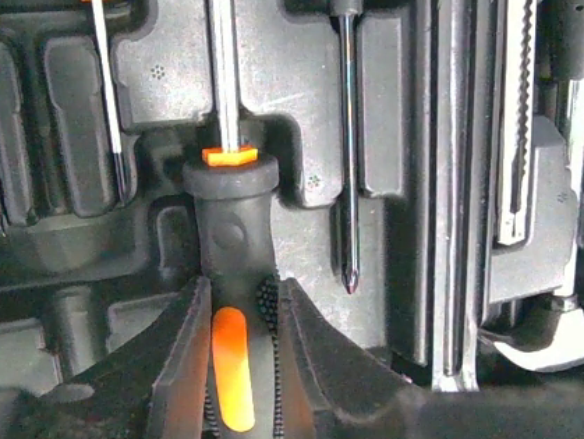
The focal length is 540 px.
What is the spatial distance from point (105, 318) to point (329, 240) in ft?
0.213

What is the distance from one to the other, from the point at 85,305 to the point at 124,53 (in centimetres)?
6.2

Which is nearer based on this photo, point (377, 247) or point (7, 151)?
point (7, 151)

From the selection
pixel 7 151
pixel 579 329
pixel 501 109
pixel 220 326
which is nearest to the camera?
pixel 7 151

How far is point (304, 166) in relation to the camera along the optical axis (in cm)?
14.2

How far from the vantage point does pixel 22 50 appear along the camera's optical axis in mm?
117

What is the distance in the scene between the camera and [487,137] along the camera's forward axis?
6.25 inches

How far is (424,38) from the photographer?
0.479 feet

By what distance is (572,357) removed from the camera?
199 mm

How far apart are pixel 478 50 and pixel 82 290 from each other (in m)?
0.121

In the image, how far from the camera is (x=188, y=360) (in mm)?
102

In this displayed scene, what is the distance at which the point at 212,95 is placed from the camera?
0.430 feet

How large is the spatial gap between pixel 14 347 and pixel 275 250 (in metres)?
0.071

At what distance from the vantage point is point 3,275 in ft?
0.432

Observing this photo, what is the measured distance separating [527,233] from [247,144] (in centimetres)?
9.4

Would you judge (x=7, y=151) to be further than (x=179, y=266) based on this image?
No

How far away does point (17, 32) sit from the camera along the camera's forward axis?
116 millimetres

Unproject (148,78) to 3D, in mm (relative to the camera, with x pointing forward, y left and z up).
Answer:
(124, 34, 33)

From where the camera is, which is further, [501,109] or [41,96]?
[501,109]

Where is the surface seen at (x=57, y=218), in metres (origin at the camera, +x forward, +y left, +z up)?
(0.133, 0.059, 0.000)

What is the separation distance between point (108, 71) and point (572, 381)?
19.1 cm

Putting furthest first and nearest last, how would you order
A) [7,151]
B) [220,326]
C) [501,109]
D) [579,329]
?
[579,329]
[501,109]
[220,326]
[7,151]

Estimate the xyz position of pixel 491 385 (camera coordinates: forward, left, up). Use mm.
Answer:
(200, -72, -60)
